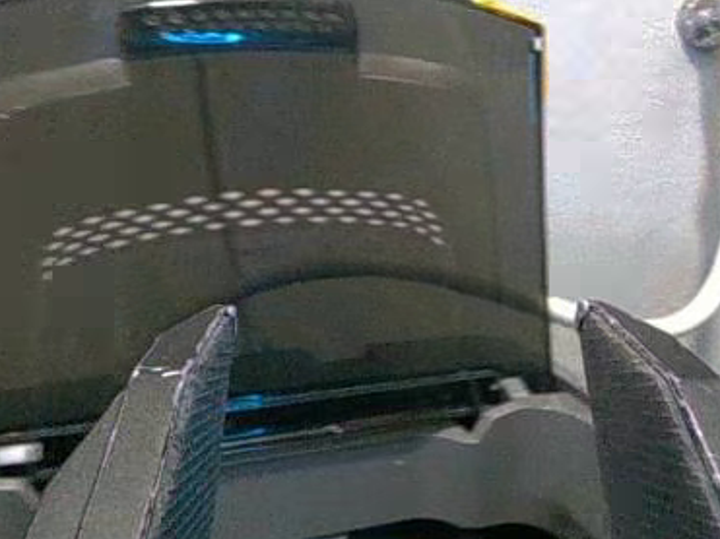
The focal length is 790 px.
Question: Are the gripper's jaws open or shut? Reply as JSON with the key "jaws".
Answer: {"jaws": "open"}

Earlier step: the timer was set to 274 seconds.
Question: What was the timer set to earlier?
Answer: The timer was set to 274 seconds.

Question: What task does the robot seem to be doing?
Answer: Moving a machine's smoked lid

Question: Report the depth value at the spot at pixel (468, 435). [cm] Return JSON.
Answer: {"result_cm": 54.8}

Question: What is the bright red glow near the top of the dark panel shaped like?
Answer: The glow is blue, not red; it's a flattened oval.

